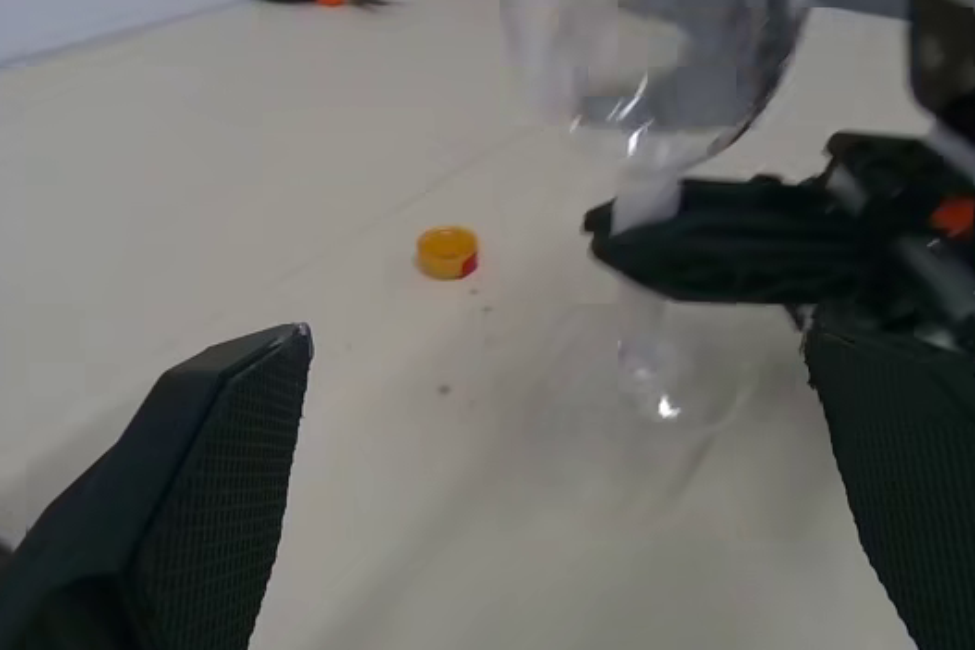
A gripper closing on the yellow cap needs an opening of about 2.9 centimeters.
